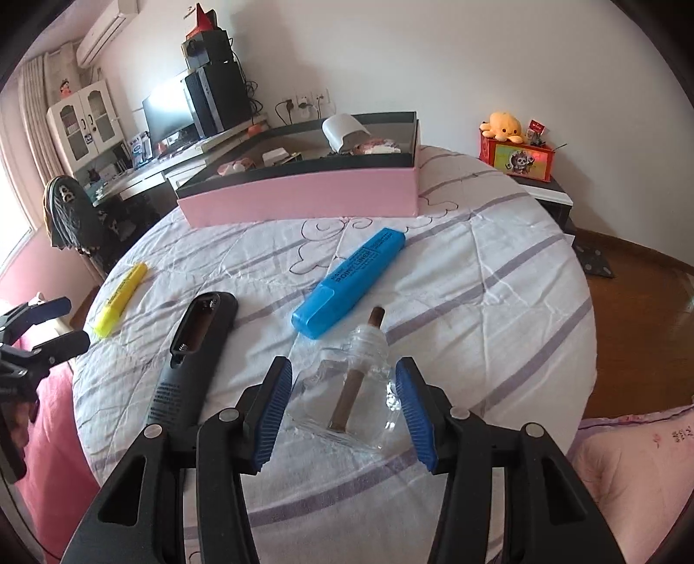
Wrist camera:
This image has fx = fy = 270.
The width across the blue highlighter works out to 0.9 inches.
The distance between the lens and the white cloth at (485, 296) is 5.8 inches.
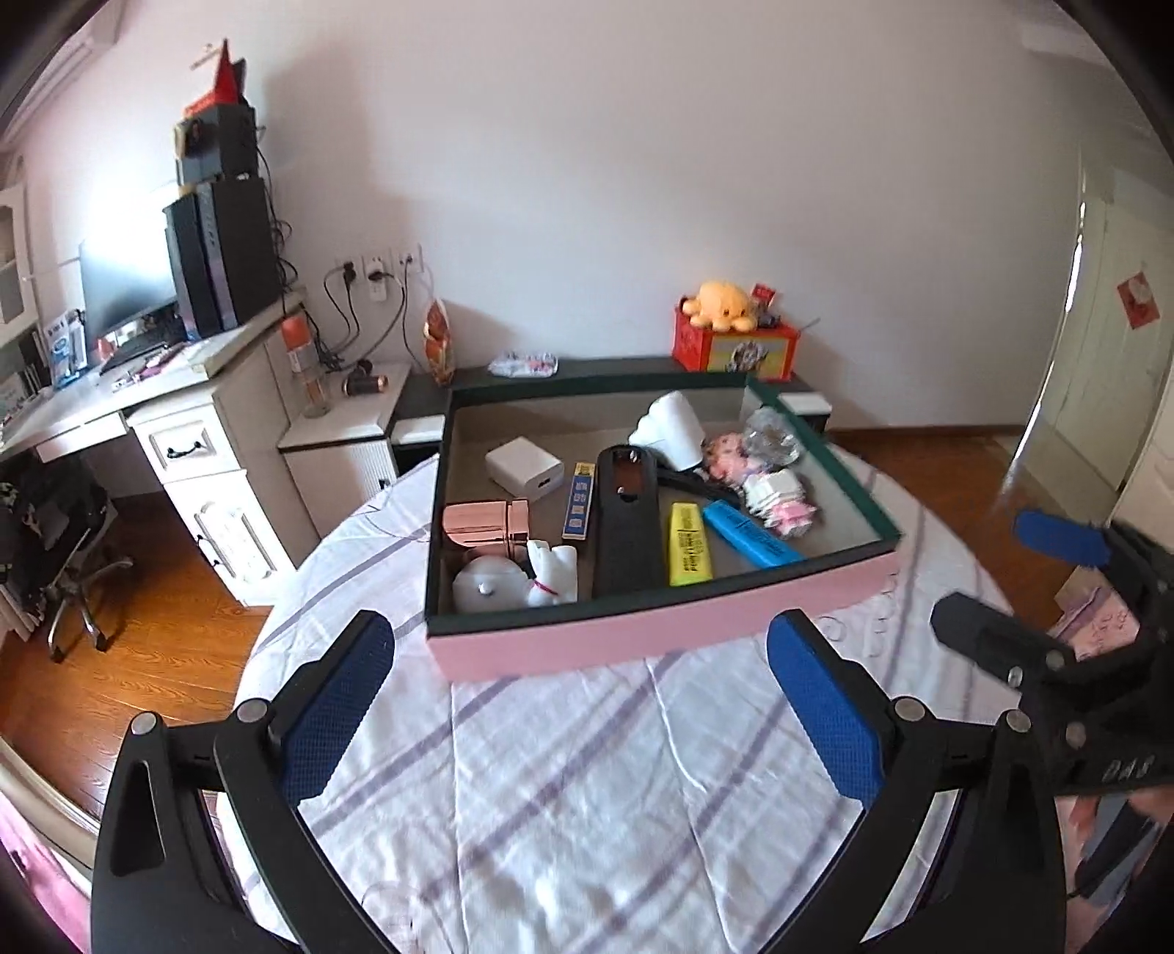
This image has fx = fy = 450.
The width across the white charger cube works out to 2.2 inches.
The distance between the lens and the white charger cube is 13.3 inches.
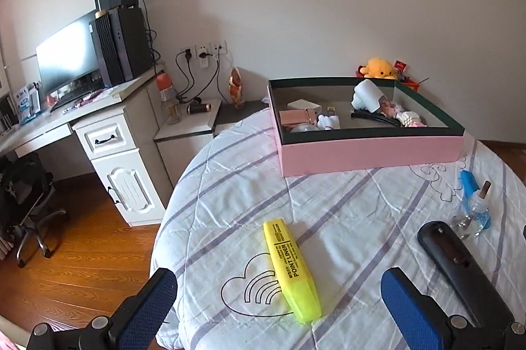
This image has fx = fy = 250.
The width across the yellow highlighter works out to 1.0 inches.
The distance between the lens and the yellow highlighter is 7.3 inches.
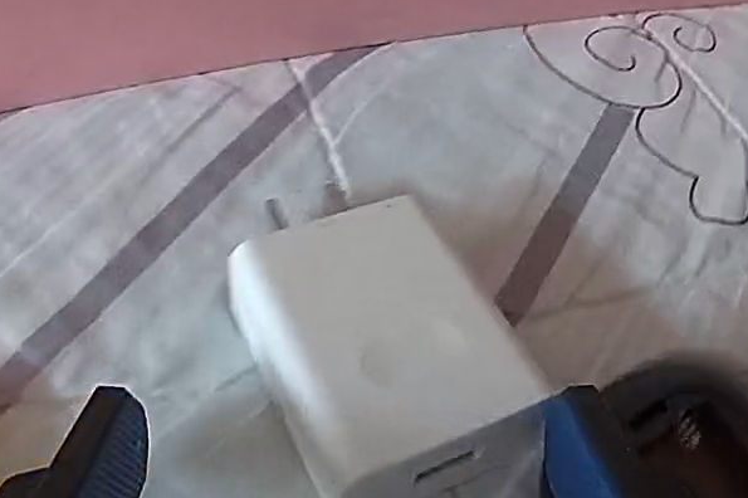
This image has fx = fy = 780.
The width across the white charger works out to 1.5 inches.
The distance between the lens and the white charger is 4.6 inches.
